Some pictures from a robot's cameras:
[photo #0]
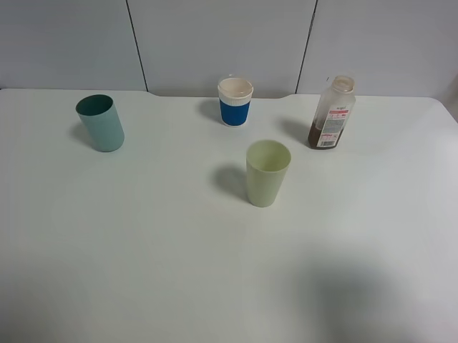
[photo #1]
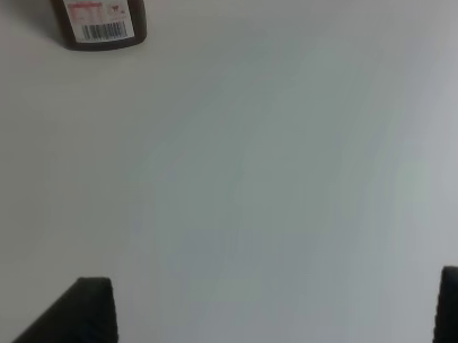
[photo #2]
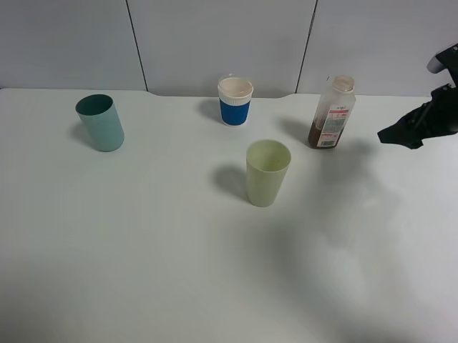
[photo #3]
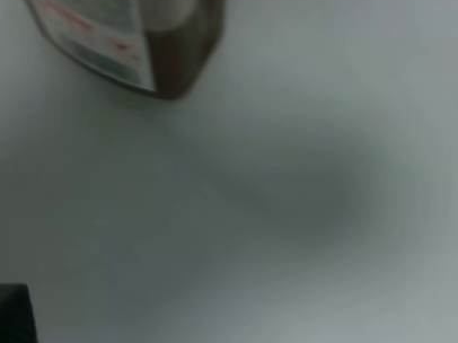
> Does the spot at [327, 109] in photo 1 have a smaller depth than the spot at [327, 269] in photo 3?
No.
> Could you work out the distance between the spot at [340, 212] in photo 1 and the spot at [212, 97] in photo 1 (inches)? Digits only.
5.0
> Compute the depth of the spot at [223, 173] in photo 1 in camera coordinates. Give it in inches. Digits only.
17.1
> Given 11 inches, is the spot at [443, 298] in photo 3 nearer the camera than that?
Yes.
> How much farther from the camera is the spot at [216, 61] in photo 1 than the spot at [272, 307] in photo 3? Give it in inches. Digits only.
10.6
